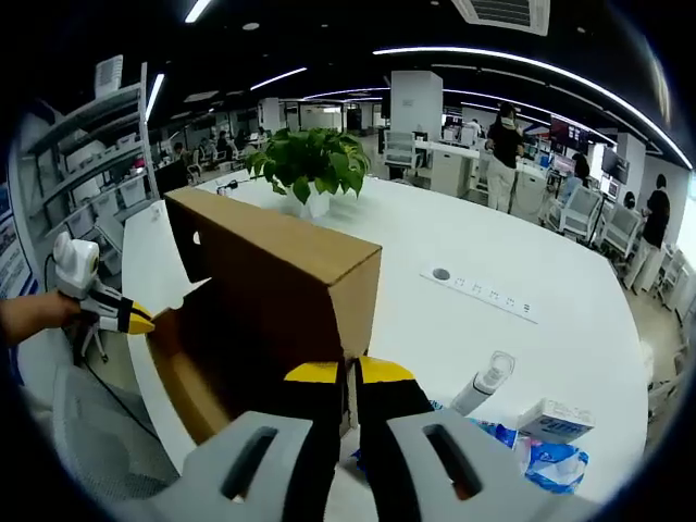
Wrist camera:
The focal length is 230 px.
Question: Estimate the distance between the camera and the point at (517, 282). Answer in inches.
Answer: About 17.0 inches

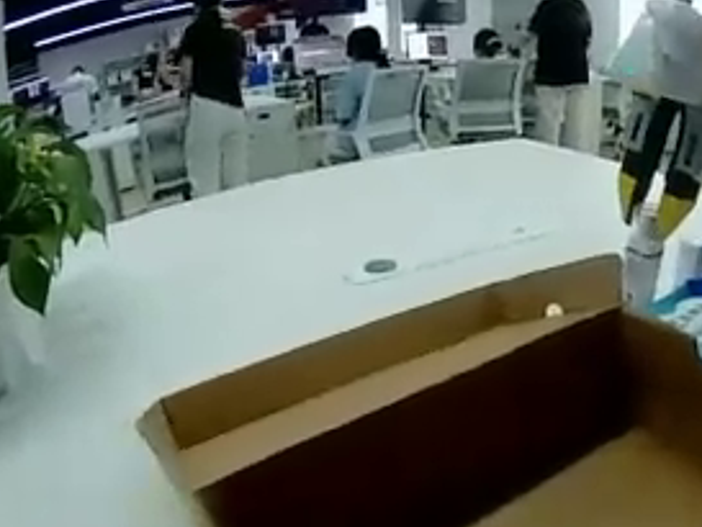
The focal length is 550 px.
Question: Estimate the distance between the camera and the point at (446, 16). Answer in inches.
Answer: About 141.5 inches

